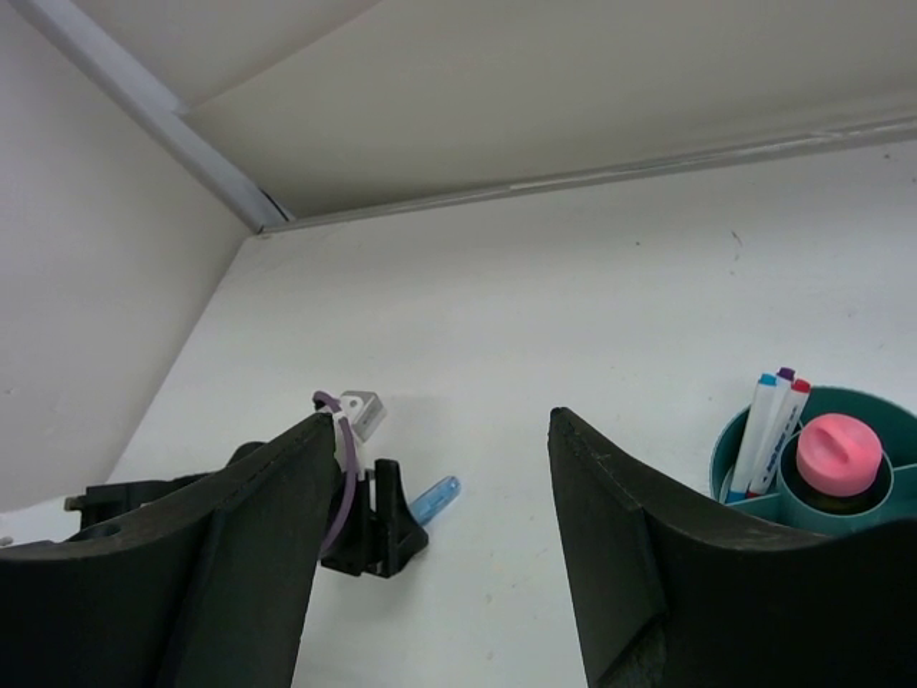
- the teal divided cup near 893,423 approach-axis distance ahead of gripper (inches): 5
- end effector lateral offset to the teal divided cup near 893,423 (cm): 30 to the right
